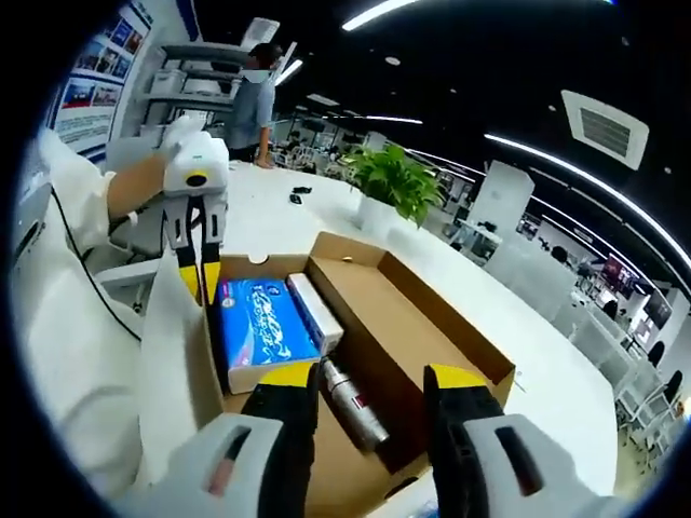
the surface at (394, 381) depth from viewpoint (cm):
19.2
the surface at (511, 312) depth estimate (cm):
67.4
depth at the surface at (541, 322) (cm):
70.9
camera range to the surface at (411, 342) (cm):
25.1
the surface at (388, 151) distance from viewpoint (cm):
70.2
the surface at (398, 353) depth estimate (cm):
22.0
